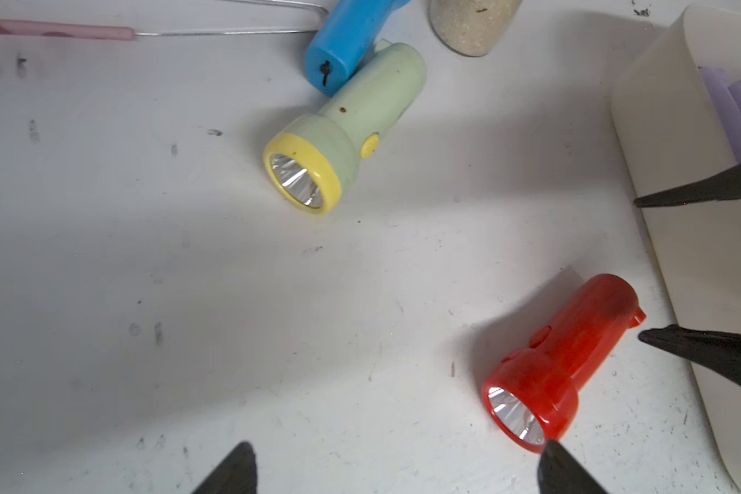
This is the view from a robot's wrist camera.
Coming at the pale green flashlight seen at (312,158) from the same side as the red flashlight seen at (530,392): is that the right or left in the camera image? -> Right.
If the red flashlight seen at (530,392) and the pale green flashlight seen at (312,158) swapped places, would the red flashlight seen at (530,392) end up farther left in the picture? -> Yes.
